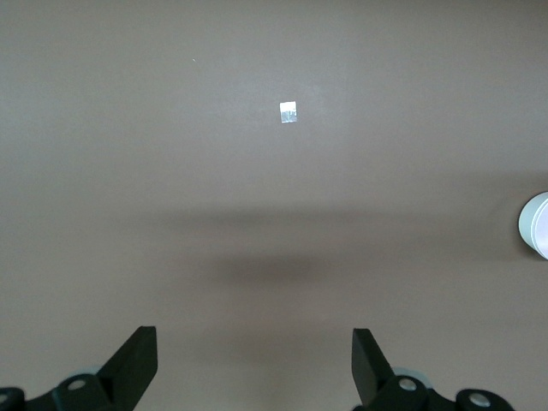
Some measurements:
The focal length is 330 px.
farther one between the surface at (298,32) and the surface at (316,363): The surface at (316,363)
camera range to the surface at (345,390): 61.2 centimetres
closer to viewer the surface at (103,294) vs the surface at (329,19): The surface at (329,19)
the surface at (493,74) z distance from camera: 49.9 centimetres
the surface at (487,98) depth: 50.7 centimetres
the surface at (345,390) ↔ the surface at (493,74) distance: 58.8 centimetres
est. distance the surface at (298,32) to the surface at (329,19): 4.8 centimetres
